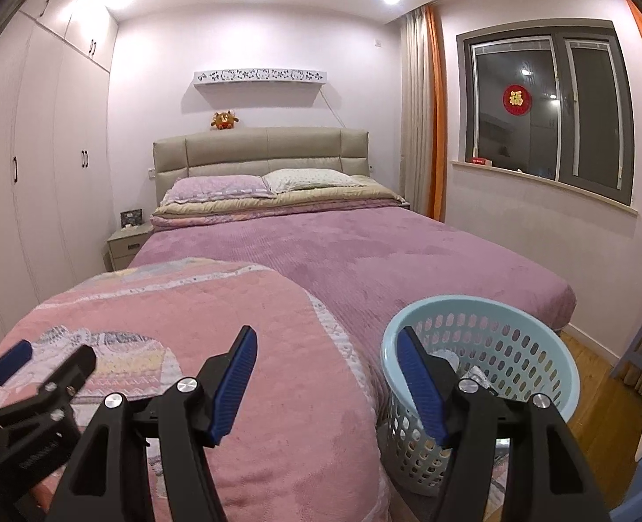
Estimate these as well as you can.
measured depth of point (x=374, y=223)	1496 mm
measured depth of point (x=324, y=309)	334 mm
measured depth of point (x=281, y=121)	2206 mm
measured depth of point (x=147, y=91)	1660 mm
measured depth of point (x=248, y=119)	2099 mm
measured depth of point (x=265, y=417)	188 mm
